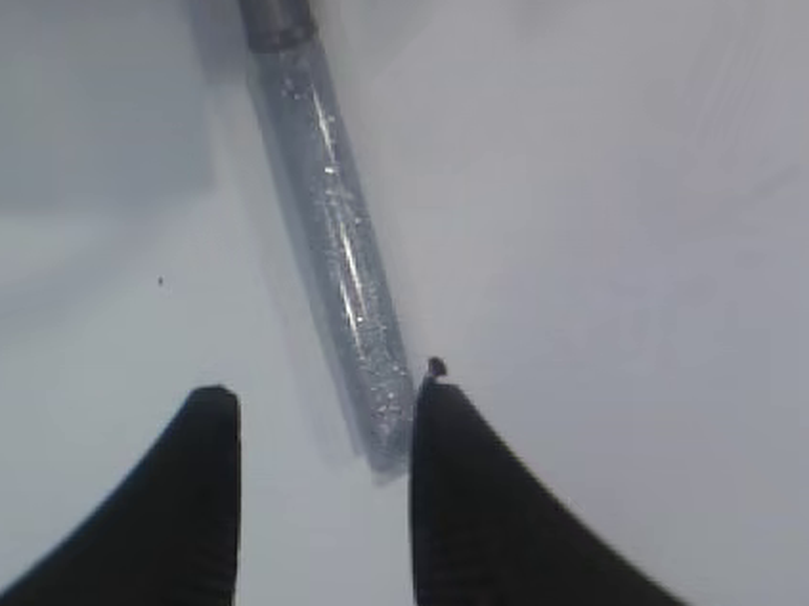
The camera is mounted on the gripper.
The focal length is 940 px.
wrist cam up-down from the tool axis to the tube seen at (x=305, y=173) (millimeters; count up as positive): 12
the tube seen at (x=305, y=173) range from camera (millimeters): 186
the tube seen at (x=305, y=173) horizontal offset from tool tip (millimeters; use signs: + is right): -4
